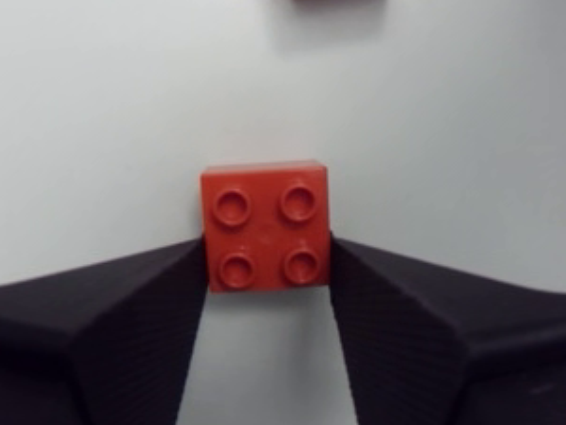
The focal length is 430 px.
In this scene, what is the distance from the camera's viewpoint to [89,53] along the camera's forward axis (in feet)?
0.366

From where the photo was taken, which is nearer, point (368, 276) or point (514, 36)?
point (368, 276)

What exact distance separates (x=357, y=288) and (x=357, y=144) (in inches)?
2.03

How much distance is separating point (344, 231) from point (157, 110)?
0.066 m

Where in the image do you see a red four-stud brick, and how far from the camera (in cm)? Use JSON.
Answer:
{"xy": [268, 225], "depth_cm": 10.7}

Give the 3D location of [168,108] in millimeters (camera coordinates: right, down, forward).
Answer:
(-33, -29, 117)

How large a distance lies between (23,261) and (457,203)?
0.143m

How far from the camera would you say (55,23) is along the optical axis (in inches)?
4.27

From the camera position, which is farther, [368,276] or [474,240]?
[474,240]

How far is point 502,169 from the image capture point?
0.421 ft

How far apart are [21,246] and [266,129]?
89mm

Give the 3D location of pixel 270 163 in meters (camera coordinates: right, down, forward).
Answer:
(-0.003, -0.013, 0.116)

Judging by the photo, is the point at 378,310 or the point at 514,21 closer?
the point at 378,310

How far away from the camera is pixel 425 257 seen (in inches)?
5.20

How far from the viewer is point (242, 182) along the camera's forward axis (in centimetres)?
10.4

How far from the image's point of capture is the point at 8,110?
11.3 centimetres

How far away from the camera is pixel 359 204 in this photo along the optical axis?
12.7 cm

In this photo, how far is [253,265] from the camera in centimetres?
10.7
